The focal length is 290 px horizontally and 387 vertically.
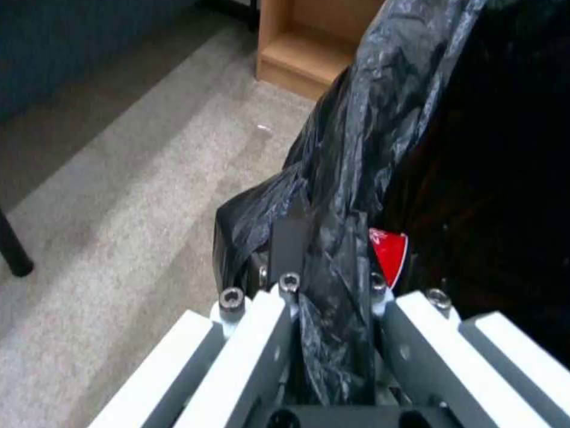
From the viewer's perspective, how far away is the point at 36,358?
1.328 ft

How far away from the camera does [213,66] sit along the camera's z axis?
3.097 ft

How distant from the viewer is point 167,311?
47.3 centimetres

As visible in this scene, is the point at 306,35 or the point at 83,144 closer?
the point at 83,144

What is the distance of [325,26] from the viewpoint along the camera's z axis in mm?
1089

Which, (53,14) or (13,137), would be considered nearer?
(53,14)

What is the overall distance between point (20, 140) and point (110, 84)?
0.787 ft

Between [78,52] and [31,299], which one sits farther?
[78,52]

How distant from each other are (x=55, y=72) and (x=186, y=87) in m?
0.386

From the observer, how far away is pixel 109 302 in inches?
18.33

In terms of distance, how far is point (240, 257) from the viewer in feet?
0.458

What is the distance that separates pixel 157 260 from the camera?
0.521 m

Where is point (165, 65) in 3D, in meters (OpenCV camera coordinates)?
(-0.365, -0.341, 0.901)

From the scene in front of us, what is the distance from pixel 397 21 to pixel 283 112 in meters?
0.752

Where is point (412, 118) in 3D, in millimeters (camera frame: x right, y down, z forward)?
(53, -30, 121)

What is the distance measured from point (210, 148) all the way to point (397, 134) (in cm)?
64.5

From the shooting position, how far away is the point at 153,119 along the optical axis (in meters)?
0.744

